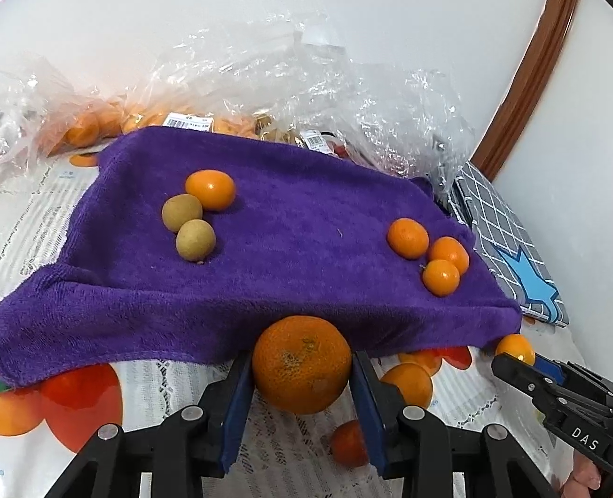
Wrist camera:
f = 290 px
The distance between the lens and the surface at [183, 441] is 58 millimetres.
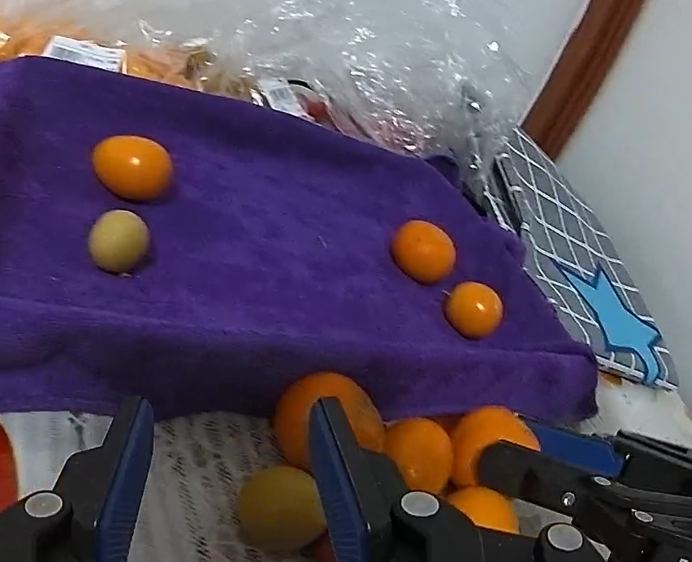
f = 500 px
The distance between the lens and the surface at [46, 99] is 228 millimetres.
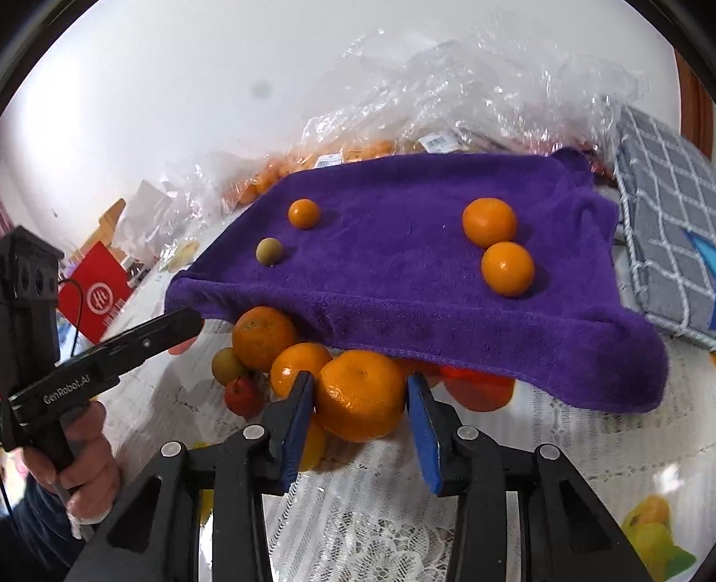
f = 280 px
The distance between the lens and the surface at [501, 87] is 241 millimetres.
